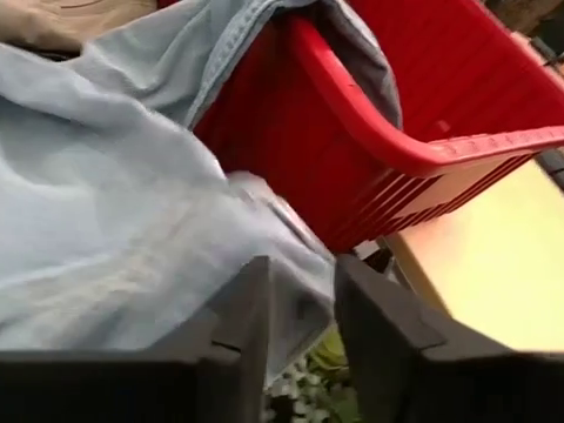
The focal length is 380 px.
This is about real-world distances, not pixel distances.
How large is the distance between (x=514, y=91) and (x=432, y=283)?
297 millimetres

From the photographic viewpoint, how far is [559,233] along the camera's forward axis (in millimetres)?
838

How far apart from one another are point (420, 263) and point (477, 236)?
0.19 m

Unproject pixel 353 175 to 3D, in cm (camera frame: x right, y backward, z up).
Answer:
(5.2, -28.6, 2.7)

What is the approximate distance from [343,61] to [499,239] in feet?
1.74

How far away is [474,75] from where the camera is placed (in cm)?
57.8

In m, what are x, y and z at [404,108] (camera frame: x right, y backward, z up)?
(0.210, -0.663, 0.177)

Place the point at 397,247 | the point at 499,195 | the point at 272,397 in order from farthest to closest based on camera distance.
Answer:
the point at 499,195, the point at 397,247, the point at 272,397

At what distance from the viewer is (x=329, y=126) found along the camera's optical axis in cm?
28.4

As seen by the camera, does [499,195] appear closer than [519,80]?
No

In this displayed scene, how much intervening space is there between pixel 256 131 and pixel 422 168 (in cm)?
15.7

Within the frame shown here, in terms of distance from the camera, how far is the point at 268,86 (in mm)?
313

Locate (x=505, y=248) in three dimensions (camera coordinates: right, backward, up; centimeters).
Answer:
(38.2, -66.4, -6.3)

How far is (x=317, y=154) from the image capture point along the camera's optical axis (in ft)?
1.00

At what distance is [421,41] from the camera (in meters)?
0.62

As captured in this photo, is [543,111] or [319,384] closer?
[319,384]

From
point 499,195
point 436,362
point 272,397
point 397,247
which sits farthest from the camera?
point 499,195

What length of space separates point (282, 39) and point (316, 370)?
0.25m

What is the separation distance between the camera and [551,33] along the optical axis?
3.20 metres

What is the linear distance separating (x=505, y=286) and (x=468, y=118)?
263 mm

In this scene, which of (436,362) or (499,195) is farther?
(499,195)

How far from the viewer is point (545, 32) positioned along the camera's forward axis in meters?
3.23

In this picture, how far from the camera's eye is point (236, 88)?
0.34m
